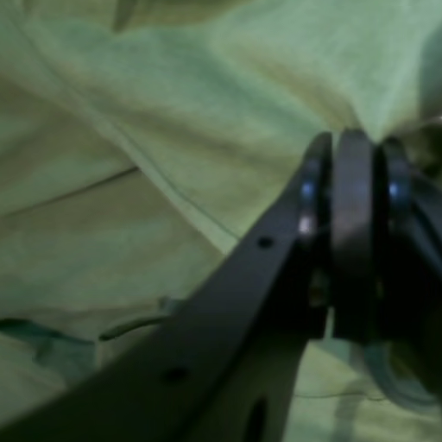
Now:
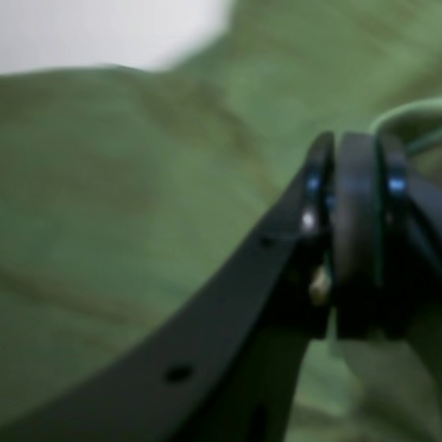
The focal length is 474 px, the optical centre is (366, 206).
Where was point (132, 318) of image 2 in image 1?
out of view
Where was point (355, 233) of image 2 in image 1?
moved
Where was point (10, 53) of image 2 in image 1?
out of view
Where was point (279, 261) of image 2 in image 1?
on the gripper
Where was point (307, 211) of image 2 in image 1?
on the gripper
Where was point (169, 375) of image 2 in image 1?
on the gripper
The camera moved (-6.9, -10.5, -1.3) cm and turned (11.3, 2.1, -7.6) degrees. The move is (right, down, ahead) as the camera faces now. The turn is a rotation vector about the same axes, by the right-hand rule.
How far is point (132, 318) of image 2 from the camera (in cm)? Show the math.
In image 1: out of view, so can't triangulate
Depth ≈ 19.2 cm
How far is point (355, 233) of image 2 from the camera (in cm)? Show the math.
In image 1: it moved, so can't triangulate
Depth ≈ 8.9 cm
